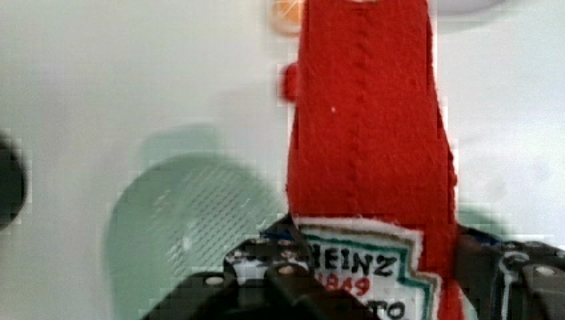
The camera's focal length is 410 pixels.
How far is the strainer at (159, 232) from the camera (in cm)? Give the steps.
Real span ≈ 17.6 cm
Opposite edges: (106, 266), (255, 174)
Span in the image = √((255 - 106)² + (266 - 174)²) = 175 px
Depth = focal length · real span / span in the image = 410 · 17.6 / 175 = 41.2 cm
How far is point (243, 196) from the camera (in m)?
0.42
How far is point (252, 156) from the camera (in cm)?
42.2
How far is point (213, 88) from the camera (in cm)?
42.6
